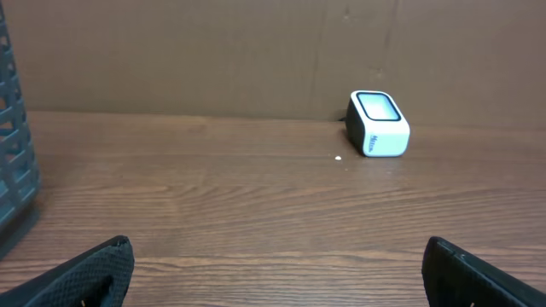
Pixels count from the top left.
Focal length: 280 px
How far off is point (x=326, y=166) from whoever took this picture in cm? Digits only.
47.2
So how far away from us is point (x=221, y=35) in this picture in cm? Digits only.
54.2
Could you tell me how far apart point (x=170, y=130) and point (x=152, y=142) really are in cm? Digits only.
5.4
